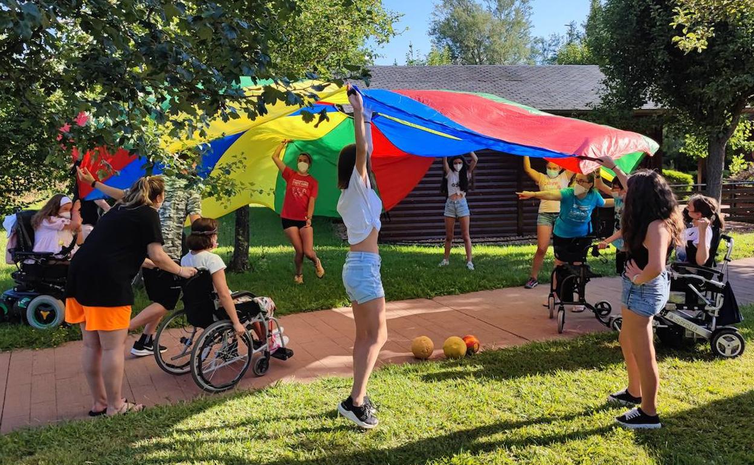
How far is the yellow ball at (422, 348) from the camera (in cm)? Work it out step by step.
Edge pixels: (422, 335), (422, 360)
Physical size: about 21.1 cm
Size in the image = 360 - 335 = 25 px
Focal length: about 580 px
Depth = focal length * physical size / size in the image = 580 * 21.1 / 25 = 489.5 cm
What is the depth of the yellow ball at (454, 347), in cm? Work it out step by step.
Edge pixels: (442, 347), (467, 347)
Physical size: about 20.8 cm
Size in the image = 467 - 442 = 25 px
Depth = focal length * physical size / size in the image = 580 * 20.8 / 25 = 482.6 cm
